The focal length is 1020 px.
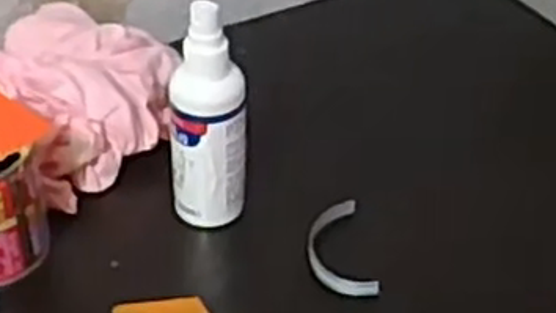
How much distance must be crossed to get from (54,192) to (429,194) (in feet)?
1.057

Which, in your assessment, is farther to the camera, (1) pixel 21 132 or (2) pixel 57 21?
(2) pixel 57 21

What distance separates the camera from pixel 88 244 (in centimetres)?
60.0

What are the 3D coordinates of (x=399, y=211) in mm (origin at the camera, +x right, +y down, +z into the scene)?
(94, 42, 786)

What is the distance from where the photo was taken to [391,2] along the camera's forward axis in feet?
2.507

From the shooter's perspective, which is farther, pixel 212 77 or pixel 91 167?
pixel 91 167

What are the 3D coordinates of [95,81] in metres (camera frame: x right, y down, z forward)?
(-0.104, -0.043, 0.585)

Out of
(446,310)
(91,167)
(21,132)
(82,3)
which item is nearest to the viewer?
(21,132)

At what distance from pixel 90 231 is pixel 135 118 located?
72 mm

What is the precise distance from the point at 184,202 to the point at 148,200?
5.2 centimetres

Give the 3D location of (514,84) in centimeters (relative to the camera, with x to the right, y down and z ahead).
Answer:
(17.3, -5.3, 75.6)

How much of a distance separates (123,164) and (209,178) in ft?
0.246

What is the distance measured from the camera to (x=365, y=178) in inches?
31.09

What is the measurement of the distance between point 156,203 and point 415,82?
0.845 ft

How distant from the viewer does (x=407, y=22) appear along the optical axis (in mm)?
767

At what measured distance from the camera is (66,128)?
0.577m

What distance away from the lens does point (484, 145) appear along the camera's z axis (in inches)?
30.24

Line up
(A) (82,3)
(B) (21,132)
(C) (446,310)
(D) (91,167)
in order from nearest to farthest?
(B) (21,132) → (D) (91,167) → (A) (82,3) → (C) (446,310)

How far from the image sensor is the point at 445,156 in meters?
0.776

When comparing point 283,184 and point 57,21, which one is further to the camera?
point 283,184

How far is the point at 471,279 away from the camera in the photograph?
774 mm

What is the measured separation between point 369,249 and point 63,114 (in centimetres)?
29.7

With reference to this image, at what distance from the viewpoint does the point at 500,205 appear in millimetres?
764
